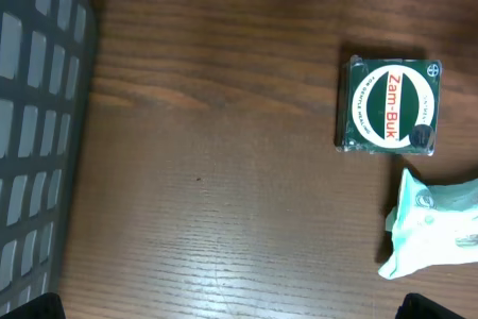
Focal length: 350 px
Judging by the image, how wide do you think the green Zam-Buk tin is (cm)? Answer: approximately 6.5 centimeters
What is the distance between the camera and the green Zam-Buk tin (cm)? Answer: approximately 23.3 centimeters
